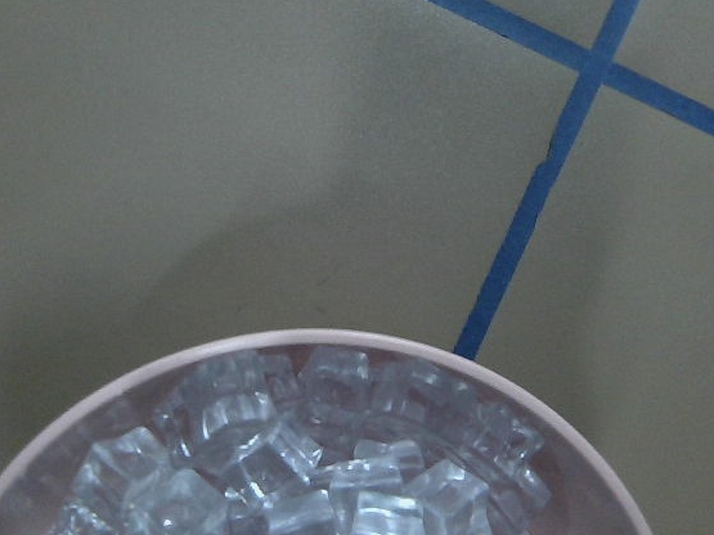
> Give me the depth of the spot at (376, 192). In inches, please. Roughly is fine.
Maybe 10 in.
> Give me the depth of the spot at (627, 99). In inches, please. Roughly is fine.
Maybe 10 in.
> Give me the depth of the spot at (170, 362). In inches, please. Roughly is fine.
Maybe 6 in.
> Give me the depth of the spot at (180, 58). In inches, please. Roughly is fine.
Maybe 9 in.
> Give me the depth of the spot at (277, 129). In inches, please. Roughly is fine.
Maybe 10 in.
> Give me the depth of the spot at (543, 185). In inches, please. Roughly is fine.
Maybe 10 in.
